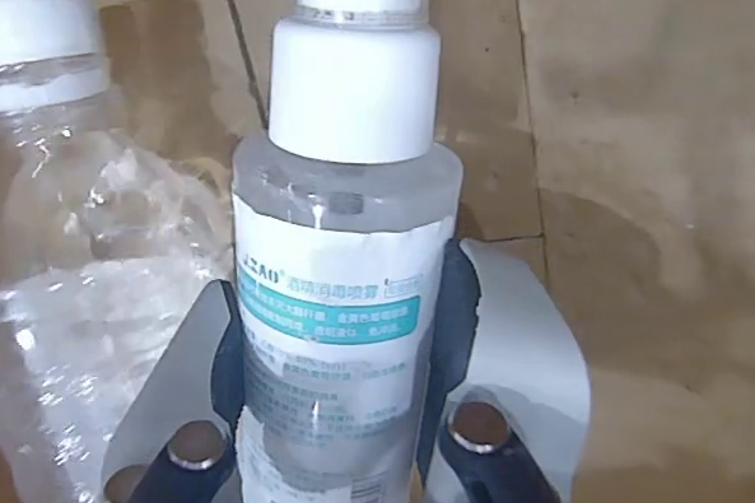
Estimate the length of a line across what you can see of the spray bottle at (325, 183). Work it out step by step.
Actual size ≈ 3.5 cm
Edges: (235, 170), (456, 204)
Size in pixels = sqrt((456 - 235)^2 + (204 - 170)^2) = 224 px
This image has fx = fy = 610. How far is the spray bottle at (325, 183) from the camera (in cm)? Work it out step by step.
Depth = focal length * actual size / size in pixels = 610 * 3.5 / 224 = 9.5 cm
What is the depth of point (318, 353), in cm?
10.0
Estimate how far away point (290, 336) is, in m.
0.10
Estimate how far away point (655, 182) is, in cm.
11.9
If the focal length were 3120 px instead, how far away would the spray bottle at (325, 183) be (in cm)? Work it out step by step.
Depth = focal length * actual size / size in pixels = 3120 * 3.5 / 224 = 48.8 cm
